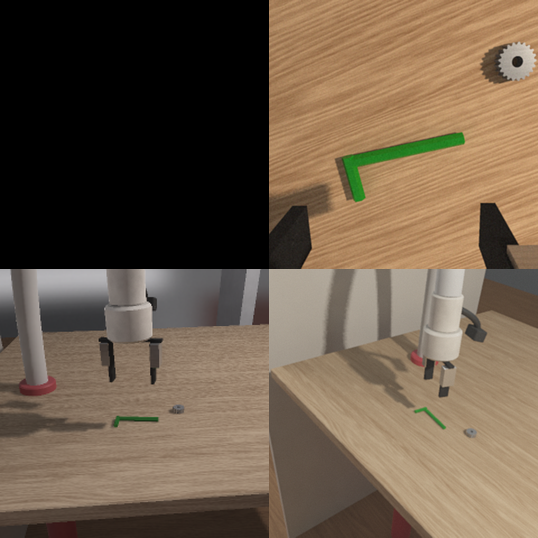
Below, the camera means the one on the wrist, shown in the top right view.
Prompt: i need the depth for the gear @ (522, 63)
Tell me briefly.
Response: Estimated at 19 cm.

Prompt: What's the camera depth reading for the hex key @ (393, 154)? Tell me briefly.
Response: Roughly 21 cm from the viewpoint.

Prompt: For this image, determine the depth of pixel (275, 187). Answer in a sentence.
Response: That's 22 cm.

